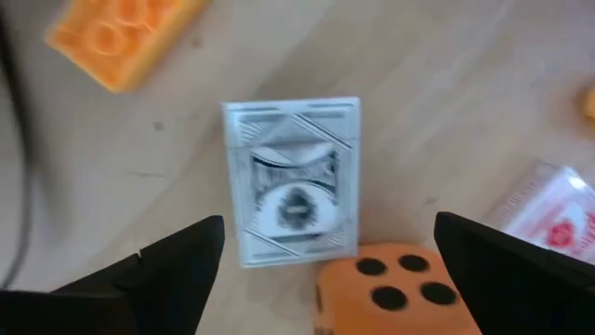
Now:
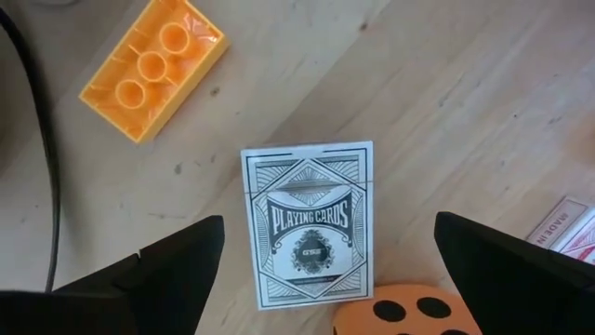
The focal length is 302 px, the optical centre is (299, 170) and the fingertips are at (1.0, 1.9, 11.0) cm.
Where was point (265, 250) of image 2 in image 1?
[249, 207]
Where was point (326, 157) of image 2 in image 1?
[312, 113]
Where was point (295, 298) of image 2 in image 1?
[279, 255]
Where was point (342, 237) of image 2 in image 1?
[327, 195]
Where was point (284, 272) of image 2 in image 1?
[269, 229]
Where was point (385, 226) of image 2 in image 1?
[369, 185]
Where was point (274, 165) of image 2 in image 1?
[259, 119]
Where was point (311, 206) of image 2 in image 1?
[297, 162]
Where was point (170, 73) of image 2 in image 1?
[148, 19]
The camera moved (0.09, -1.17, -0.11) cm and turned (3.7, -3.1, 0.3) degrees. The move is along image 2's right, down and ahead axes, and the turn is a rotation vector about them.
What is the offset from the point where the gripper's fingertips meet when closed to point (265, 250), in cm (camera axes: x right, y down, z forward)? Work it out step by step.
Same point in image 1: (249, 207)
Lens distortion: small
With the camera's turn undone = (249, 207) rotated by (-3.7, 3.1, -0.3) degrees = (265, 227)
Shift in y = 227 - 250 = -23 px
Pixels from centre = 227 - 170 = 57 px
Depth = (focal length * move down - pixels from centre * move ahead) / shift = (302 * (-1.17) - 57 * (-0.11)) / (-23) = (-353.34 - (-6.27)) / (-23) = -347.07 / (-23) = 15.1 cm
Right of the camera = (x - centre x) * depth / focal length = (265 - 299) * 15.1 / 302 = -1.7 cm
Down from the camera = (y - centre y) * depth / focal length = (250 - 170) * 15.1 / 302 = 4.0 cm
From the fingertips = (right, down, depth) - fingertips = (-1.7, 4.0, 15.1) - (1.0, 1.9, 11.0) = (-2.7, 2.1, 4.1) cm
Would closing now pinch that exact spot? no
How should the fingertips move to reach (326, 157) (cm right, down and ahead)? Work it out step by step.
Same point in image 1: (312, 113)
Lens distortion: small
With the camera's turn undone = (312, 113) rotated by (-3.7, 3.1, -0.3) degrees = (328, 133)
Shift in y = 133 - 157 = -24 px
Pixels from centre = 133 - 170 = -37 px
Depth = (focal length * move down - pixels from centre * move ahead) / shift = (302 * (-1.17) - (-37) * (-0.11)) / (-24) = (-353.34 - 4.07) / (-24) = -357.41 / (-24) = 14.9 cm
Right of the camera = (x - centre x) * depth / focal length = (326 - 299) * 14.9 / 302 = 1.3 cm
Down from the camera = (y - centre y) * depth / focal length = (157 - 170) * 14.9 / 302 = -0.6 cm
From the fingertips = (right, down, depth) - fingertips = (1.3, -0.6, 14.9) - (1.0, 1.9, 11.0) = (0.3, -2.5, 3.9) cm
Would closing now pinch that exact spot? no
